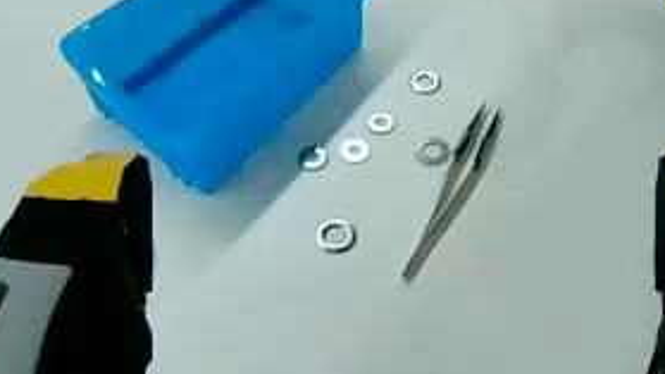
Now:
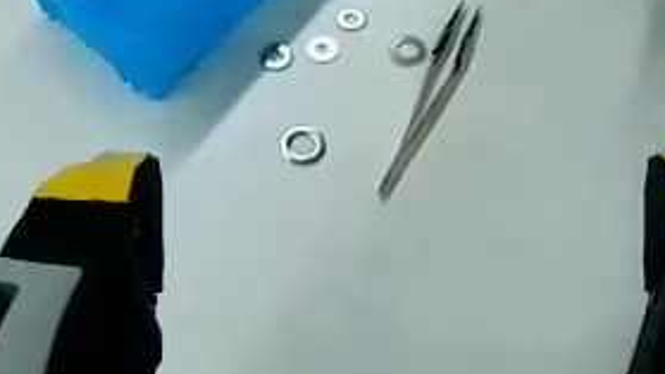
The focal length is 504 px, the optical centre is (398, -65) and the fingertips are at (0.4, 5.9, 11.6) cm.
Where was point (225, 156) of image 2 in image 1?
[265, 244]
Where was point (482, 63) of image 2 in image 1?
[501, 160]
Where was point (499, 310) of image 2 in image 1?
out of view
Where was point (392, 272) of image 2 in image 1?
[418, 352]
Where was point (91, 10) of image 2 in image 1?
[144, 113]
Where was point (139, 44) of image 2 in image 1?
[189, 144]
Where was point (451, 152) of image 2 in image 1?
[474, 239]
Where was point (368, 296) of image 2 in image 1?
out of view
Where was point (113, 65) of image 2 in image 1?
[166, 162]
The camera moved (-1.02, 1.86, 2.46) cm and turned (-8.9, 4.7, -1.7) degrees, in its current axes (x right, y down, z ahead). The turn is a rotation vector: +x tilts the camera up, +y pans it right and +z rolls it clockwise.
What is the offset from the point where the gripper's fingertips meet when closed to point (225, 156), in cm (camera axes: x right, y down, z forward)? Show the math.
Same point in image 1: (265, 244)
Lens distortion: too large to triangulate
Depth by eye ≈ 19.0 cm
Right of the camera ≈ -7.3 cm
Down from the camera ≈ 9.3 cm
From the fingertips = (right, down, depth) - fingertips = (-7.3, 9.3, 19.0) - (0.4, 5.9, 11.6) = (-7.7, 3.4, 7.4) cm
If I closed now, would that point be between the fingertips? no
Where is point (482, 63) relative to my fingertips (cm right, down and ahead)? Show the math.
Same point in image 1: (501, 160)
Lens distortion: too large to triangulate
Depth by eye ≈ 24.8 cm
Right of the camera ≈ 4.3 cm
Down from the camera ≈ 6.5 cm
From the fingertips = (right, down, depth) - fingertips = (4.3, 6.5, 24.8) - (0.4, 5.9, 11.6) = (3.9, 0.6, 13.2) cm
If I closed now, would that point be between the fingertips? no
